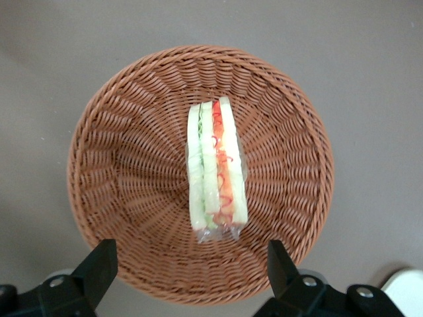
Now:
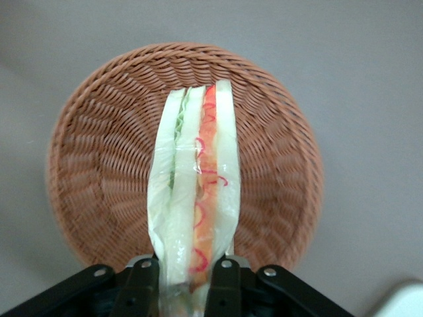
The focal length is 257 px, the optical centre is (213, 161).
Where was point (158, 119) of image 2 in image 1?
[178, 118]
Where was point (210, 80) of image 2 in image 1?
[230, 82]
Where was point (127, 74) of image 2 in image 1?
[154, 73]
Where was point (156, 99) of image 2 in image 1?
[176, 98]
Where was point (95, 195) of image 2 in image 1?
[112, 191]
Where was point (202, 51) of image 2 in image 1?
[228, 54]
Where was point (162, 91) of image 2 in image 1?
[183, 91]
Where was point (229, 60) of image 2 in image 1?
[252, 63]
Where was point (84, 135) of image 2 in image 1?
[105, 131]
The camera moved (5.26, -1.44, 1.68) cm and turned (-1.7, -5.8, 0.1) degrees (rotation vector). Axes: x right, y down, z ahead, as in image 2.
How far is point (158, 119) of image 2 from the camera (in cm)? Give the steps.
Same point in image 1: (178, 118)
Lens distortion: small
Without the rotation = (178, 118) rotated by (1.7, 5.8, -0.1) degrees = (204, 111)
Parallax in x = 204 - 158 = 46 px
Pixels from centre = 204 - 213 = -9 px
Depth = (focal length * move right - pixels from centre * move ahead) / parallax = (257 * 5.26 - (-9) * 1.68) / 46 = (1351.82 - (-15.12)) / 46 = 1366.94 / 46 = 29.7 cm
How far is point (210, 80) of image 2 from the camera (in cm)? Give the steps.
Same point in image 1: (230, 82)
Lens distortion: small
Without the rotation = (230, 82) rotated by (1.7, 5.8, -0.1) degrees = (257, 73)
Parallax in x = 257 - 210 = 47 px
Pixels from centre = 257 - 213 = 44 px
Depth = (focal length * move right - pixels from centre * move ahead) / parallax = (257 * 5.26 - 44 * 1.68) / 47 = (1351.82 - 73.92) / 47 = 1277.9 / 47 = 27.2 cm
